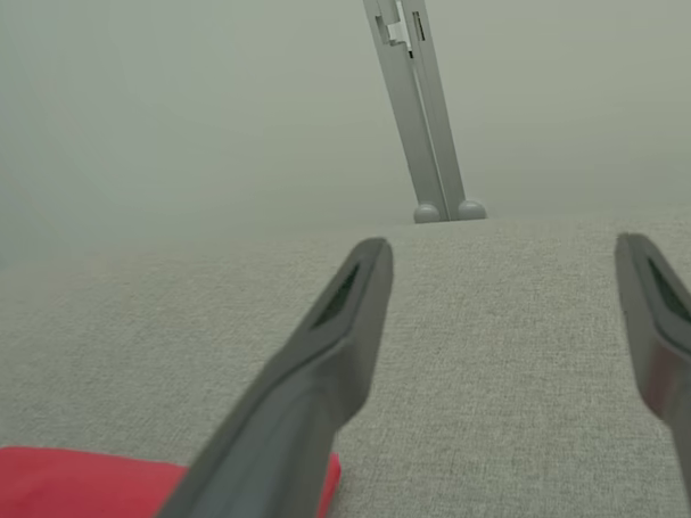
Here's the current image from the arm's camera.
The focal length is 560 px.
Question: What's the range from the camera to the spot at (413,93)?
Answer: The depth is 73.6 centimetres.

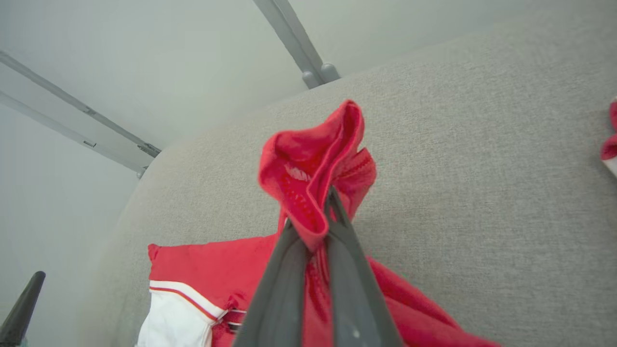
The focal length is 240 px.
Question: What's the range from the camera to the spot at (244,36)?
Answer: The depth is 65.8 centimetres.

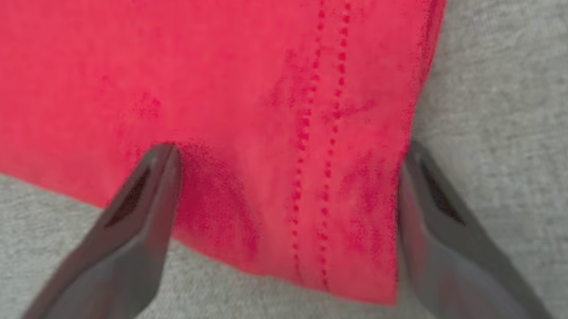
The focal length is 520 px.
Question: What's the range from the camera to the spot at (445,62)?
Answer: The depth is 8.9 centimetres.

